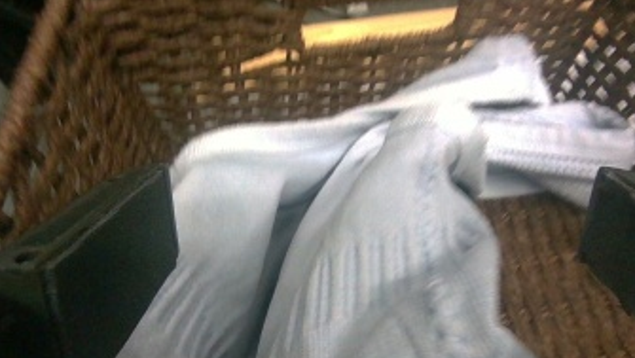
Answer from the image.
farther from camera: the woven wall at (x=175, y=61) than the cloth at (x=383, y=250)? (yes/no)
Yes
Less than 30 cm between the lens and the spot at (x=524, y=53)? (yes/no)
Yes
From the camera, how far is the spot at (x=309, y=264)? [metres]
0.107 m from the camera.
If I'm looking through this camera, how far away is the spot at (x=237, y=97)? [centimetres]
Around 22.6 cm.
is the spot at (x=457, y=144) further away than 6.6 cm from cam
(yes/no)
Yes
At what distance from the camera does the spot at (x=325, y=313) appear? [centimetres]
The depth is 9.0 cm.
